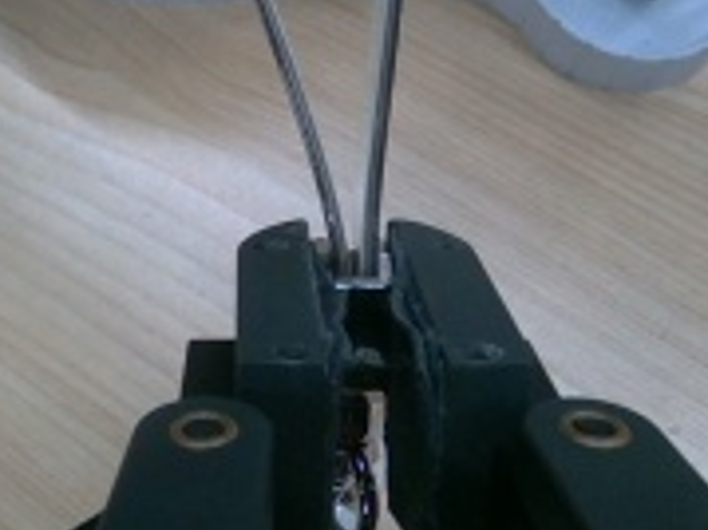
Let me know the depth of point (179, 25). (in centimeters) 22.6
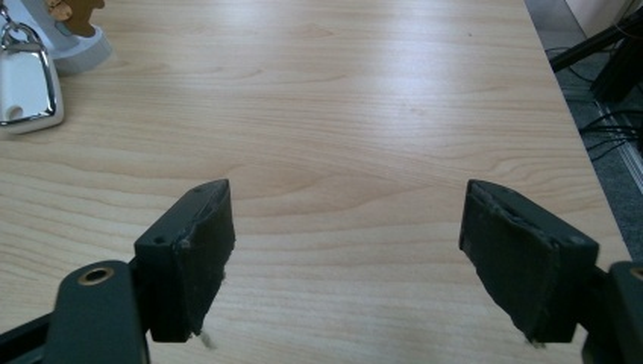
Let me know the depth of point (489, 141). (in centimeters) 19.7
